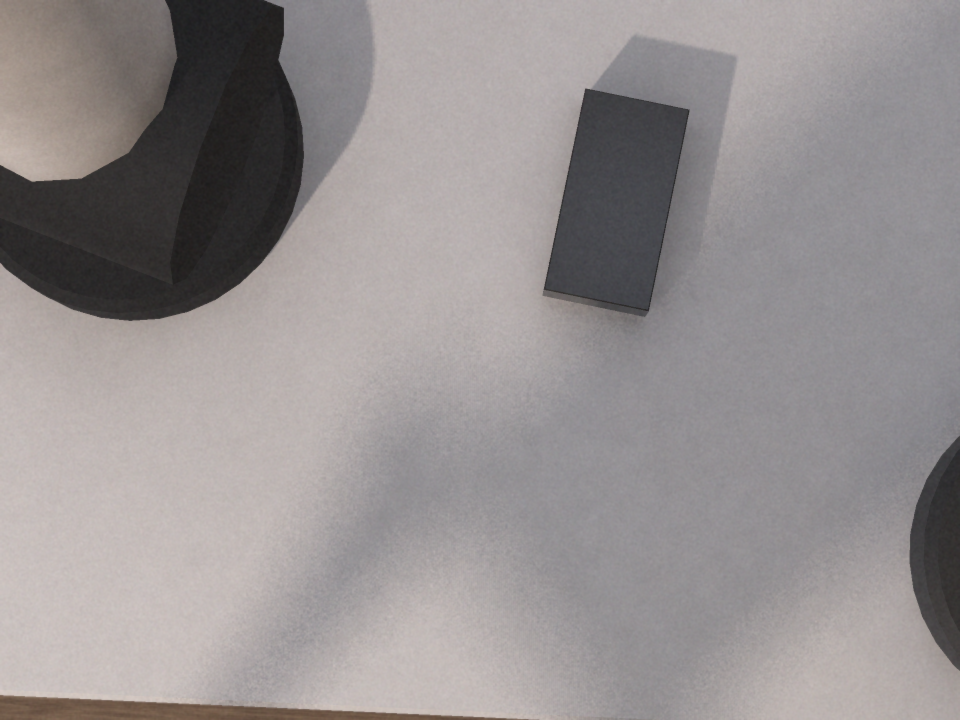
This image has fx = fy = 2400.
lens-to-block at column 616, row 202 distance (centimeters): 81.9
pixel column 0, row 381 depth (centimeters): 83.4
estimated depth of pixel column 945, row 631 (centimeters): 79.5
